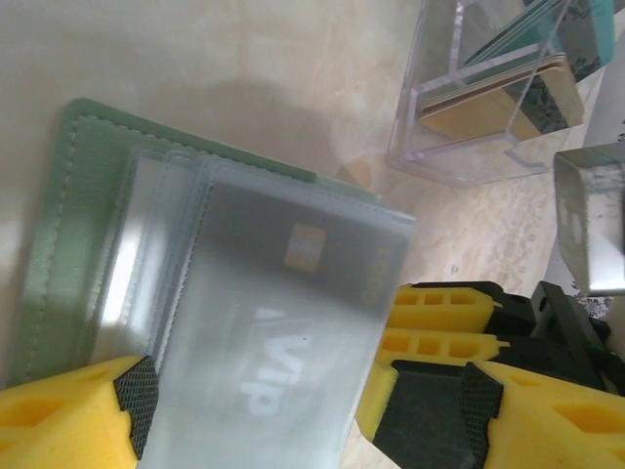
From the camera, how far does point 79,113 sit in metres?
0.080

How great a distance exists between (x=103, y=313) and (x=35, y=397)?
2.2 centimetres

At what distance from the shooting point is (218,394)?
4.21 inches

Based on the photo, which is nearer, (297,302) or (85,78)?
(85,78)

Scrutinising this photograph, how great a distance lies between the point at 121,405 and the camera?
3.09 inches

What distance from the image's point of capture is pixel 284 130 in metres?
0.123

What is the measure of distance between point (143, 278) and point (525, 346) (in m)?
0.120

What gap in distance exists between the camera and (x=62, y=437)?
6.0 cm

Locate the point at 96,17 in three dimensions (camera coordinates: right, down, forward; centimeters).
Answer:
(-4.3, -4.5, 7.7)

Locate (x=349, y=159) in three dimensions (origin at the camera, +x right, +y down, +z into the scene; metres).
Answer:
(0.017, -0.031, 0.153)

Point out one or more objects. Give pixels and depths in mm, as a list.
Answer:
- VIP card [284, 333]: 114 mm
- card holder [83, 195]: 83 mm

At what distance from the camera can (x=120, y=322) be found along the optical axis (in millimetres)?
91

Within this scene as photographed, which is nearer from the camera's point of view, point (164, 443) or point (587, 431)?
point (587, 431)

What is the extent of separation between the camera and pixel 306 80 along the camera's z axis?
0.125 m

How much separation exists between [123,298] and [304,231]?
0.161ft

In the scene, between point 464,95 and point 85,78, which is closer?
point 85,78

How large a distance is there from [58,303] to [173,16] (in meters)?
0.071

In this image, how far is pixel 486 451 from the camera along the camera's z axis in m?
0.082
